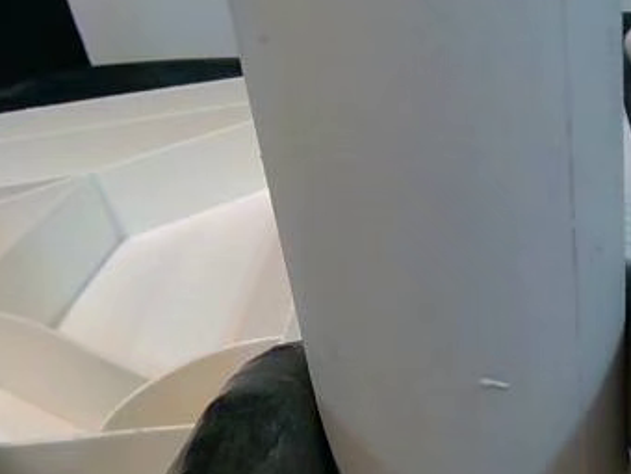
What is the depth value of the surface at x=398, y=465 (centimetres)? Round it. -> 7 cm.
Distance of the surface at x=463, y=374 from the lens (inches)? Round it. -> 3 in.
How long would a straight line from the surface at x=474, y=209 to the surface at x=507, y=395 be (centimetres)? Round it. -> 2 cm.
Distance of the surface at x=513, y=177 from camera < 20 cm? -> Yes.
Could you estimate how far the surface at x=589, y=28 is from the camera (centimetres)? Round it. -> 6 cm.
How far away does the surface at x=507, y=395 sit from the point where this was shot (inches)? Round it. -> 3 in.
